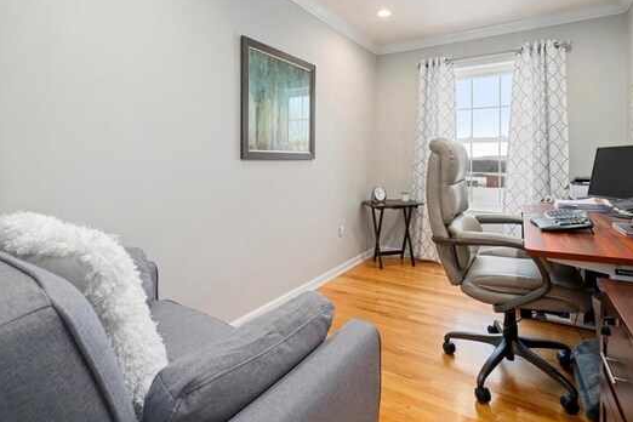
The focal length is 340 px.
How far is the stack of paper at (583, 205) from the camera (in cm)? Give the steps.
Edge pixels: (554, 201), (612, 205)
True size: about 33.8 cm
Size in pixels = sqrt((612 - 554)^2 + (205 - 201)^2) = 58 px
Distance = focal length * true size / size in pixels = 340 * 33.8 / 58 = 198.1 cm
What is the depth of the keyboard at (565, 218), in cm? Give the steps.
Edge pixels: (529, 219), (591, 219)
True size: about 26.5 cm
Size in pixels = 591 - 529 = 62 px
Distance = focal length * true size / size in pixels = 340 * 26.5 / 62 = 145.3 cm
